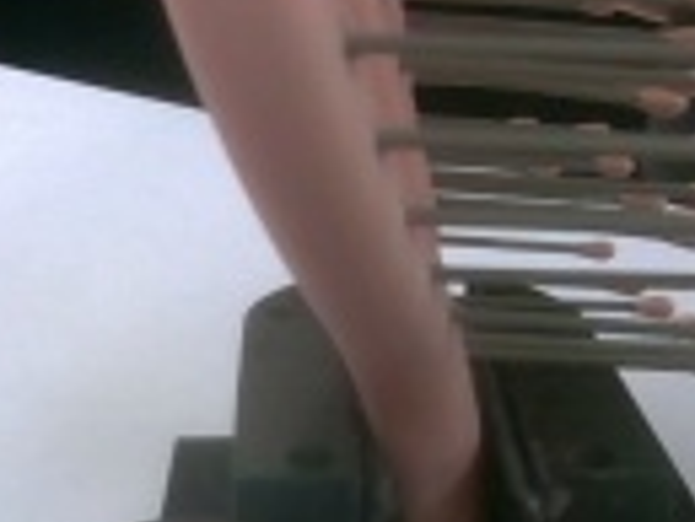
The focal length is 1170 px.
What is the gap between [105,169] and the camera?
466 mm

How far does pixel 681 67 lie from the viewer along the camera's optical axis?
8.1cm

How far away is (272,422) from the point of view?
0.267ft

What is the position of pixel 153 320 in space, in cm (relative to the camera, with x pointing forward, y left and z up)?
(36.6, 6.1, -1.9)

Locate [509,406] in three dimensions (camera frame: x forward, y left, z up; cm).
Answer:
(8.6, -1.2, -1.1)

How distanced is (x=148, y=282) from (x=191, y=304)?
0.067 feet

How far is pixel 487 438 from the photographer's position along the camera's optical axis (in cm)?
8.5

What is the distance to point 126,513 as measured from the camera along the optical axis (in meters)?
0.281

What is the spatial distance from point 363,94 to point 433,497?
0.098 feet

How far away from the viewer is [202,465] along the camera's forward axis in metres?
0.083

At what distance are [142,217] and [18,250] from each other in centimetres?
5.2

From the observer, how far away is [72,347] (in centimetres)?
34.6

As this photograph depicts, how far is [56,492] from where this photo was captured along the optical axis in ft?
0.932

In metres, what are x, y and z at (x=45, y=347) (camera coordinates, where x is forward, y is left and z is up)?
(0.344, 0.090, -0.026)

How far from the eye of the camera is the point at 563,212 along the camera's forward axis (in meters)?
0.082
